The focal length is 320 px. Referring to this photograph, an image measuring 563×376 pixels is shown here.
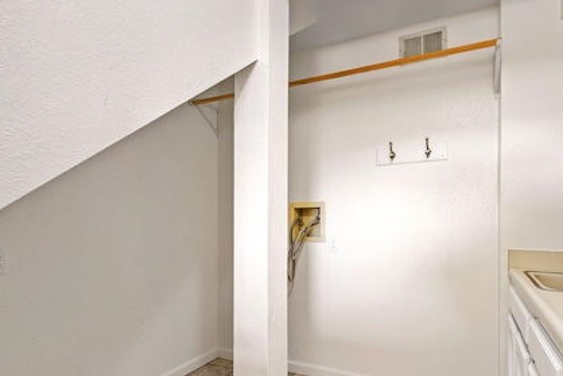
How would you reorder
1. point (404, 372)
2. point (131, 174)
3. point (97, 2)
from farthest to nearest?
point (131, 174), point (404, 372), point (97, 2)

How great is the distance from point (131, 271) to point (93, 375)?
0.63 metres

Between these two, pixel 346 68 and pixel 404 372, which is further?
pixel 346 68

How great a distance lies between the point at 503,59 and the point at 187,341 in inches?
114

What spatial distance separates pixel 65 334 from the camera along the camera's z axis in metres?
1.84

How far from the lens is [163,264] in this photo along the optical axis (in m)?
2.44

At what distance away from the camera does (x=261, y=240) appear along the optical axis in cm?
135

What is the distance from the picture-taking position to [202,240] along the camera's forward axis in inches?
109

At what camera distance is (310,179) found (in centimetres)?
247

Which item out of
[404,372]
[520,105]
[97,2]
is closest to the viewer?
[97,2]

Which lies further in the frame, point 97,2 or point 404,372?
point 404,372

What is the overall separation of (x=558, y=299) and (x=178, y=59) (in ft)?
4.95

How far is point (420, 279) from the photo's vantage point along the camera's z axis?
6.39 ft

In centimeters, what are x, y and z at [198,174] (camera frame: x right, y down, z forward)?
(-66, -9, 278)

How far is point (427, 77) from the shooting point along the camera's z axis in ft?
6.74

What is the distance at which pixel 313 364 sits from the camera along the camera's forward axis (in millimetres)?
2319

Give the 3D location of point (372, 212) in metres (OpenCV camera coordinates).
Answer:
(0.65, 0.18, 2.17)

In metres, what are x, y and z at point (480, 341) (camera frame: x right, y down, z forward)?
(1.22, 0.94, 1.73)

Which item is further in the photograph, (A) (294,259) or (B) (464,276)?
(A) (294,259)

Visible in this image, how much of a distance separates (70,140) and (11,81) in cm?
15

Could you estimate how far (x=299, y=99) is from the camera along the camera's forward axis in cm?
256

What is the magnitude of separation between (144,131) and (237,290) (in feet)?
4.85

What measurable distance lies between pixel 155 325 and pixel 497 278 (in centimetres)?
231
